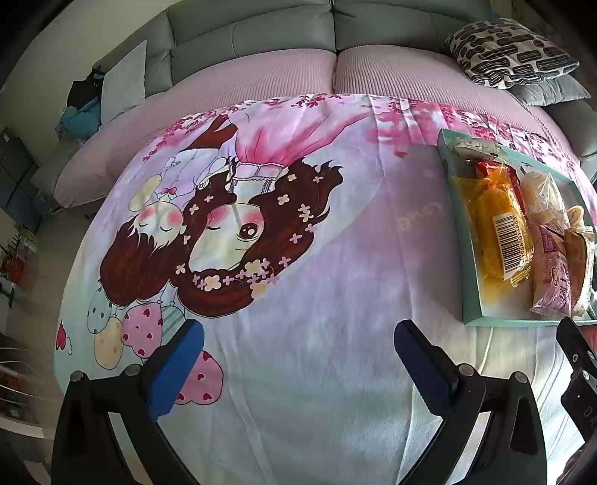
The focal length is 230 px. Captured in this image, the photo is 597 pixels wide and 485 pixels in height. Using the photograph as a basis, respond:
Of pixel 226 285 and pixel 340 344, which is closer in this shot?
pixel 340 344

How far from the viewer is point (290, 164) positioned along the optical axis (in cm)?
25.3

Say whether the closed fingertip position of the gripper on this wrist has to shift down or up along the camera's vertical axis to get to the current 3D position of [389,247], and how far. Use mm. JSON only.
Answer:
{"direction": "up", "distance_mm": 42}

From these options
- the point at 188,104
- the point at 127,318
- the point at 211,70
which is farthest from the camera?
the point at 211,70

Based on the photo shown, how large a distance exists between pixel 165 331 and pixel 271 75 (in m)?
0.607

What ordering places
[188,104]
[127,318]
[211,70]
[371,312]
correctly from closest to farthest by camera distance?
1. [371,312]
2. [127,318]
3. [188,104]
4. [211,70]

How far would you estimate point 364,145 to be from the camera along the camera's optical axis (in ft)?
0.823

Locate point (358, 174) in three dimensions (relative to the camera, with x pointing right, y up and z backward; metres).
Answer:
(0.065, 0.088, -0.229)

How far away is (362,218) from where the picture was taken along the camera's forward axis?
20.4 cm

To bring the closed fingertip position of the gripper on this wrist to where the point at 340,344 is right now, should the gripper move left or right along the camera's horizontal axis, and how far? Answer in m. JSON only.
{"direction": "right", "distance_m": 0.032}

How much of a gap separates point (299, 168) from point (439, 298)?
198mm

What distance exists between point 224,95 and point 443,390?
624 mm

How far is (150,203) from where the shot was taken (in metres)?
0.263

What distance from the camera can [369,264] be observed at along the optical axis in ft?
0.602

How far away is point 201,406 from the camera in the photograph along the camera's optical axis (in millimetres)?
148

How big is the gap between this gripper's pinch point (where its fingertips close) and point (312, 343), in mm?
46

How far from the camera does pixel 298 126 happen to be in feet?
0.954

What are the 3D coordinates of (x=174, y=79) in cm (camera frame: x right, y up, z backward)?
(-60.7, 87.5, -75.0)

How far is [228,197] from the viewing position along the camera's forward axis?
0.808ft

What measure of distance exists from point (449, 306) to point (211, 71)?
979 millimetres

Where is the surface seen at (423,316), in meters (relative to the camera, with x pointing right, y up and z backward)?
(0.098, -0.047, -0.154)

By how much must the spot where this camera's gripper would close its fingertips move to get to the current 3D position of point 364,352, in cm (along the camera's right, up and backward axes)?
(4.9, -3.5, -2.2)

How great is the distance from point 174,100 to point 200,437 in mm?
820

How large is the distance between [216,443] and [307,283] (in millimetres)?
159

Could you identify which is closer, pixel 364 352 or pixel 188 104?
pixel 364 352

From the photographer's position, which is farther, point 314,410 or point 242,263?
point 242,263

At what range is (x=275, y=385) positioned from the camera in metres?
0.152
